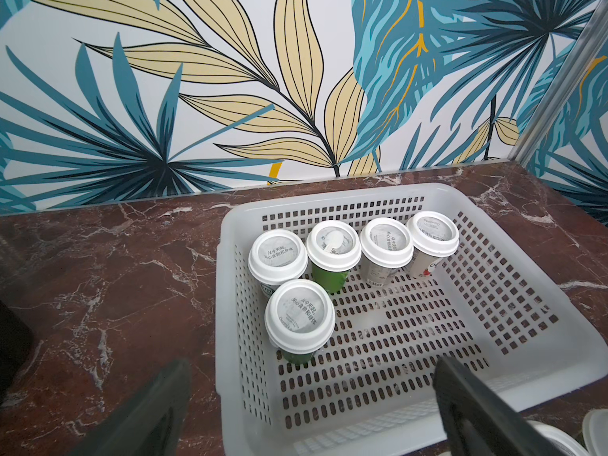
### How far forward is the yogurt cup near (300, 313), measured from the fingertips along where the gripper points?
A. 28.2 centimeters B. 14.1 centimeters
B

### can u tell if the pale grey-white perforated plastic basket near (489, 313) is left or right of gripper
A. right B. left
A

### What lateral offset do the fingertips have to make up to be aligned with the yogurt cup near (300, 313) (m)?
Left: 0.011 meters.

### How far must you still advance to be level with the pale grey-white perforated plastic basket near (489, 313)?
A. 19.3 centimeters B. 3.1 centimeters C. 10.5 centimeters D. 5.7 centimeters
A

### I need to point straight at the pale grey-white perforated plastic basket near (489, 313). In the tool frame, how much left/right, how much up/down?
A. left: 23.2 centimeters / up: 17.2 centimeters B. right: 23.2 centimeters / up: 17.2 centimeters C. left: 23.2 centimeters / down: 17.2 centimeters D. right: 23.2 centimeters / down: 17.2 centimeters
D

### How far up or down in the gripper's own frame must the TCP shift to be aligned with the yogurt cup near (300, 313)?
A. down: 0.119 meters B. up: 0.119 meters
A

